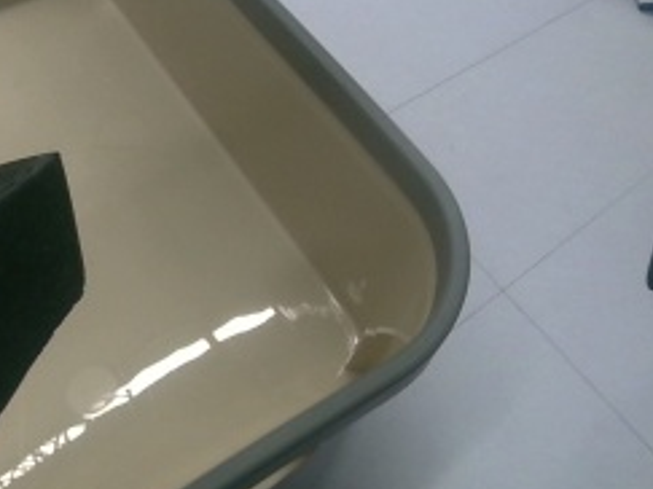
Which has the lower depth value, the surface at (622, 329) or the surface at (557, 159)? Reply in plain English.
I'd say the surface at (622, 329).
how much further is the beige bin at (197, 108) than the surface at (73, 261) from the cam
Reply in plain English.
The beige bin at (197, 108) is 160 mm farther back.
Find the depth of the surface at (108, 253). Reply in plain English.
Around 217 mm.
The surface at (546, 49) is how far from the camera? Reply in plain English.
It's roughly 290 mm from the lens.
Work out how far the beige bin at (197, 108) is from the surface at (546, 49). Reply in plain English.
Roughly 176 mm in a straight line.
